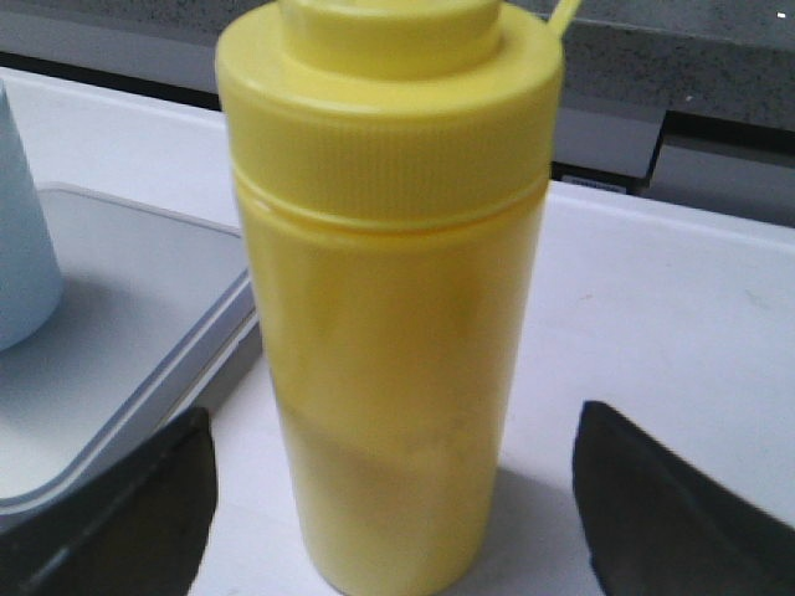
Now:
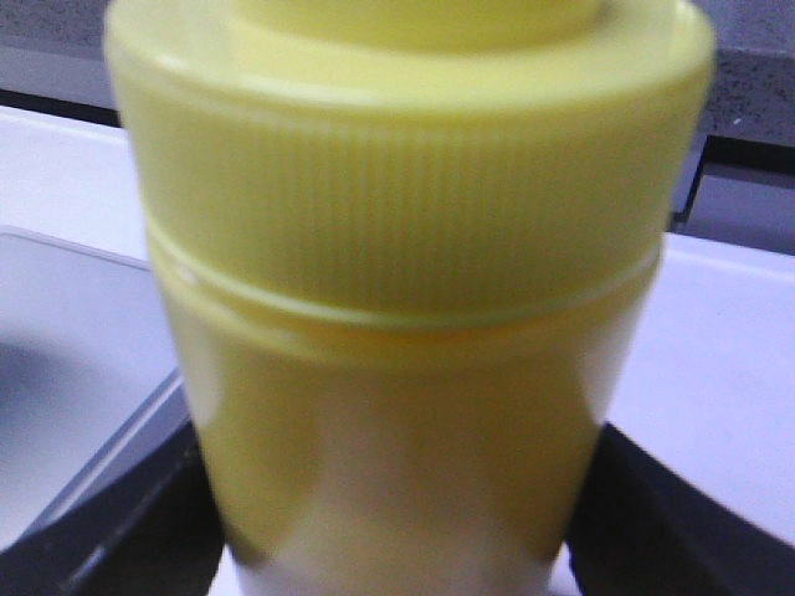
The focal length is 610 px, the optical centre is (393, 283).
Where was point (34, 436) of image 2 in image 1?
[109, 349]
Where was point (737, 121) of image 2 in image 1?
[689, 97]
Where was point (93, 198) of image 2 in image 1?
[124, 162]
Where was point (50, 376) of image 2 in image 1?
[116, 306]
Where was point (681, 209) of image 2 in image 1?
[643, 175]
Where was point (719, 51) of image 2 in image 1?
[674, 37]
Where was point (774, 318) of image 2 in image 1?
[715, 267]
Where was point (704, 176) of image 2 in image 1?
[664, 146]
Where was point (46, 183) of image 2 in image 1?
[79, 149]
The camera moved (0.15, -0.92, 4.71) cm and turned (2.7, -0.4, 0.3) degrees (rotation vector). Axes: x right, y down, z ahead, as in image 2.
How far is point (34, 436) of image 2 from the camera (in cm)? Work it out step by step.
In image 1: (109, 349)
Lens distortion: small
Corrected for the turn = (109, 349) rotated by (-2.7, 0.4, -0.3) degrees = (113, 379)
Parallax in x = 113 - 34 = 79 px
Pixels from centre = 113 - 393 = -280 px
Depth = (focal length * move right - pixels from centre * move ahead) / parallax = (610 * 0.15 - (-280) * 4.71) / 79 = (91.5 - (-1318.8)) / 79 = 1410.3 / 79 = 17.9 cm
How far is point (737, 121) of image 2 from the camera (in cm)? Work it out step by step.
In image 1: (689, 97)
Lens distortion: small
Corrected for the turn = (689, 97) rotated by (-2.7, 0.4, -0.3) degrees = (689, 126)
Parallax in x = 689 - 737 = -48 px
Pixels from centre = 689 - 393 = 296 px
Depth = (focal length * move right - pixels from centre * move ahead) / parallax = (610 * 0.15 - 296 * 4.71) / (-48) = (91.5 - 1394.16) / (-48) = -1302.66 / (-48) = 27.1 cm
